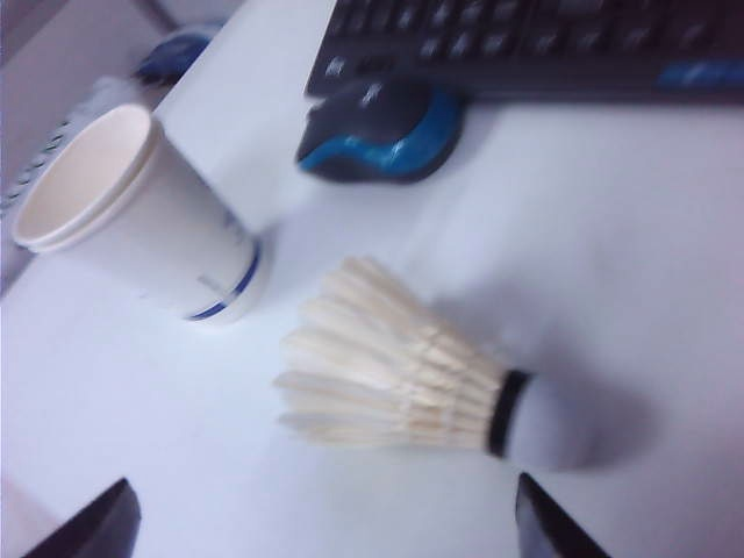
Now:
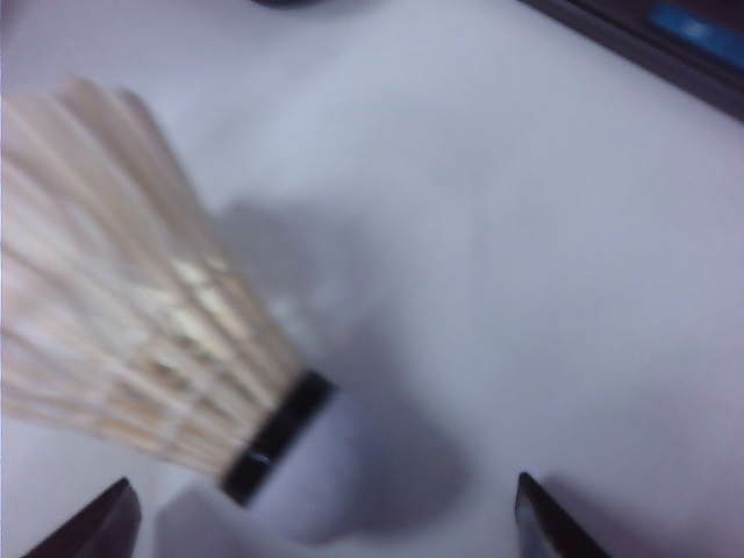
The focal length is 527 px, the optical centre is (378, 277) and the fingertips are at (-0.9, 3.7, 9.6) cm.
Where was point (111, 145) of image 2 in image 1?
[373, 283]
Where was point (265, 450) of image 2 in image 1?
[503, 415]
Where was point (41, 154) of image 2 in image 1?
[348, 294]
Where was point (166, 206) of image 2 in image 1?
[407, 302]
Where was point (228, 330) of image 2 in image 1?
[459, 355]
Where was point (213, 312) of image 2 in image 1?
[448, 346]
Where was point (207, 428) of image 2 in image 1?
[467, 410]
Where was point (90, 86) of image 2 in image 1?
[353, 260]
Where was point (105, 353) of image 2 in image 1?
[401, 380]
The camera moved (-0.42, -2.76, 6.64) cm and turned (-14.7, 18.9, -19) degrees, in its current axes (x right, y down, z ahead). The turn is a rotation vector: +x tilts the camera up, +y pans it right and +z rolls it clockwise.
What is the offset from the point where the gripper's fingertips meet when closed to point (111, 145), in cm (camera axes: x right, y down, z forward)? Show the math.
In image 1: (373, 283)
Lens distortion: small
With the camera's turn undone = (373, 283) rotated by (14.7, -18.9, 19) degrees = (213, 110)
Parallax in x = 213 - 111 = 102 px
Pixels from centre = 213 - 378 = -165 px
Depth = (focal length * move right - pixels from centre * move ahead) / parallax = (527 * (-0.42) - (-165) * 6.64) / 102 = (-221.34 - (-1095.6)) / 102 = 874.26 / 102 = 8.6 cm
Right of the camera = (x - centre x) * depth / focal length = (111 - 378) * 8.6 / 527 = -4.4 cm
Down from the camera = (y - centre y) * depth / focal length = (145 - 277) * 8.6 / 527 = -2.2 cm
Offset = (right, down, depth) - fingertips = (-4.4, -2.2, 8.6) - (-0.9, 3.7, 9.6) = (-3.5, -5.9, -1.0) cm
Would closing now pinch that exact spot? no
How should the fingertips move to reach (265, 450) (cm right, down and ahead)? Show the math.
In image 1: (503, 415)
Lens distortion: small
With the camera's turn undone = (503, 415) rotated by (14.7, -18.9, 19) degrees = (300, 280)
Parallax in y = 280 - 450 = -170 px
Pixels from centre = 280 - 277 = 3 px
Depth = (focal length * move down - pixels from centre * move ahead) / parallax = (527 * (-2.76) - 3 * 6.64) / (-170) = (-1454.52 - 19.92) / (-170) = -1474.44 / (-170) = 8.7 cm
Right of the camera = (x - centre x) * depth / focal length = (265 - 378) * 8.7 / 527 = -1.9 cm
Down from the camera = (y - centre y) * depth / focal length = (450 - 277) * 8.7 / 527 = 2.9 cm
Offset = (right, down, depth) - fingertips = (-1.9, 2.9, 8.7) - (-0.9, 3.7, 9.6) = (-1.0, -0.8, -0.9) cm
Would closing now pinch that exact spot? maybe
